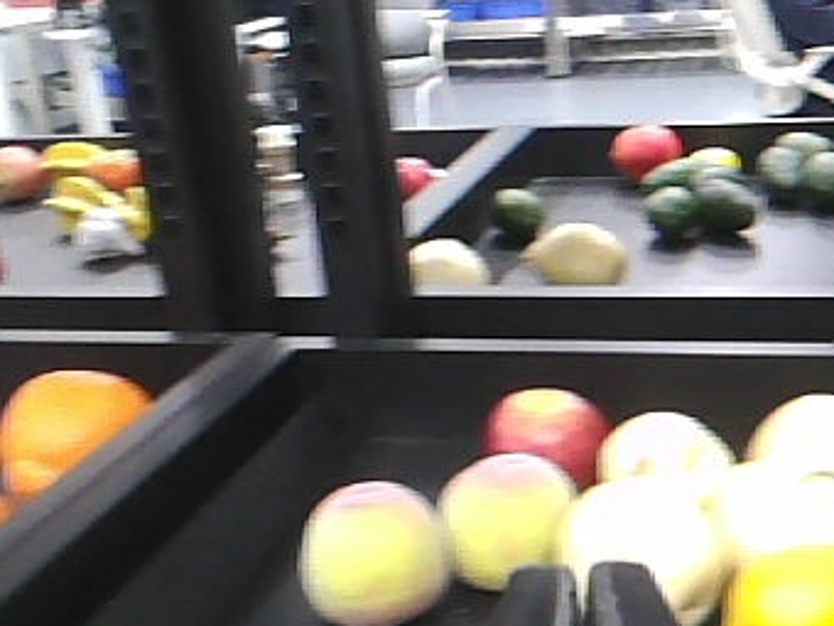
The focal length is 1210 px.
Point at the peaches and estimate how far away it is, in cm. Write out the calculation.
Location: (376, 551)
Endpoints: (300, 556), (450, 556)
Size in the image = 450 - 300 = 150 px
True size ≈ 7.8 cm
Distance = focal length × true size / size in the image = 1210 × 7.8 / 150 = 62.9 cm
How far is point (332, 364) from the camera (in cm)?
87.1
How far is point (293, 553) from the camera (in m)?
0.734
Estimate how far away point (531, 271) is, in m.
1.180
